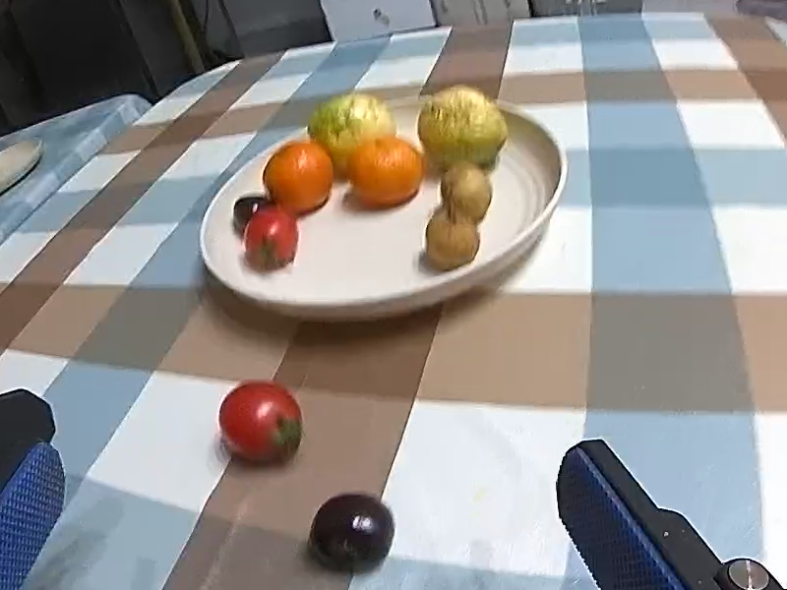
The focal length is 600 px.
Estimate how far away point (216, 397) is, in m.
0.261
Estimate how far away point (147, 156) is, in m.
0.533
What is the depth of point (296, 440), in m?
0.214
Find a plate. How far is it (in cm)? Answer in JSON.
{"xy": [0, 170], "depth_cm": 94.9}
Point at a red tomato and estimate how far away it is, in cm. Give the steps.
Pixel: (263, 423)
Opposite edges: (219, 422), (300, 422)
Apparent size = 300 - 219 = 81 px
Actual size ≈ 3.0 cm
Distance = focal length × actual size / apparent size = 600 × 3.0 / 81 = 22.2 cm
